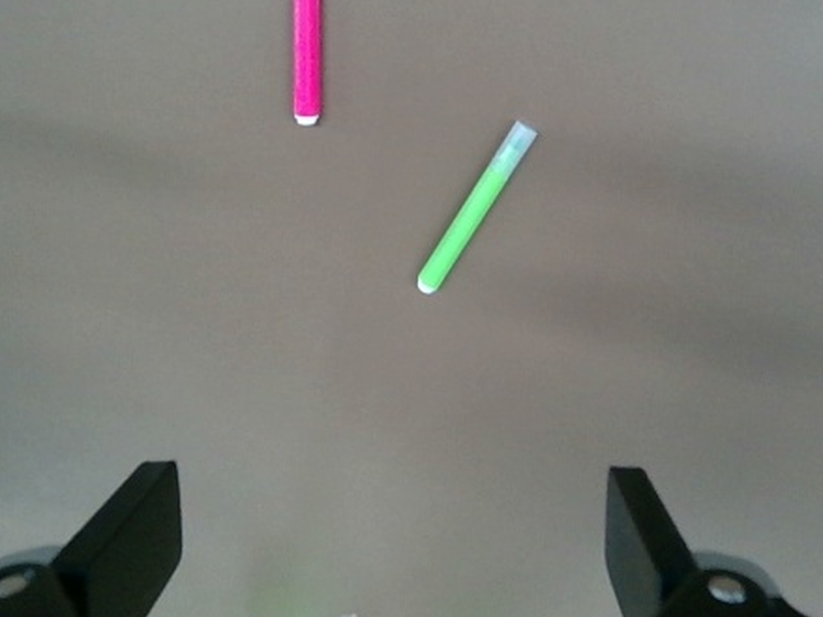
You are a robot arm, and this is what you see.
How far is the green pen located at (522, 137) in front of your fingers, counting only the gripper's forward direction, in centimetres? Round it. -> 31 centimetres
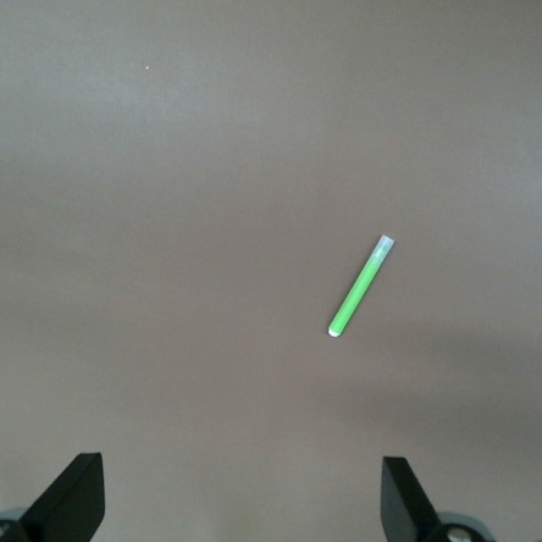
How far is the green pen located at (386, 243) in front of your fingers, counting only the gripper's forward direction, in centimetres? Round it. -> 39 centimetres
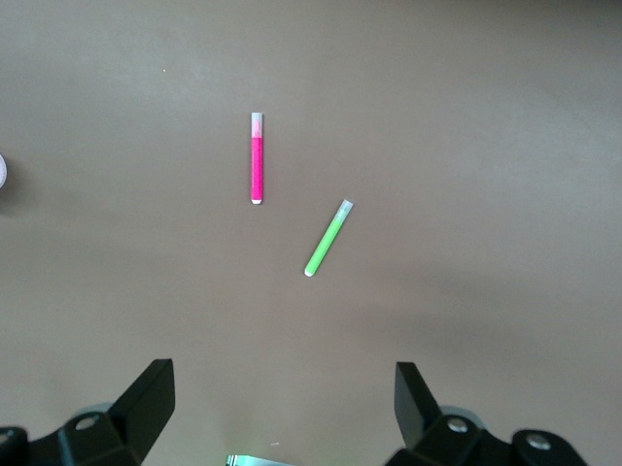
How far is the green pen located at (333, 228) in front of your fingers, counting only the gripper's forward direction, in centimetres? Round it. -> 42 centimetres
